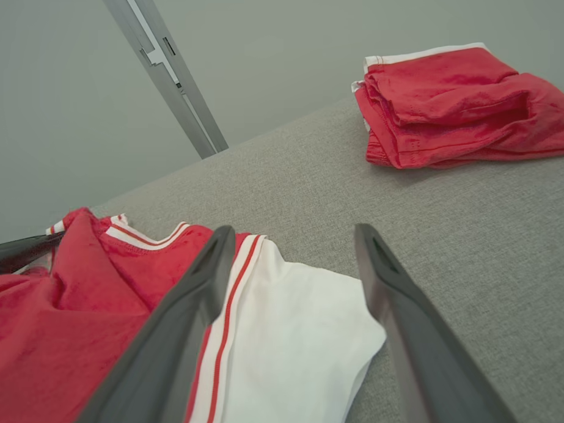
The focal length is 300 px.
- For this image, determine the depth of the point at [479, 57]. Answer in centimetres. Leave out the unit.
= 28.8
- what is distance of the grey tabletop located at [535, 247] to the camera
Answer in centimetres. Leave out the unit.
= 17.6
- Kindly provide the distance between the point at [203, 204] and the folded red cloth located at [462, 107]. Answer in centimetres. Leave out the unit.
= 25.1
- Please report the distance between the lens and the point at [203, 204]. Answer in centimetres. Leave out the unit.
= 32.4
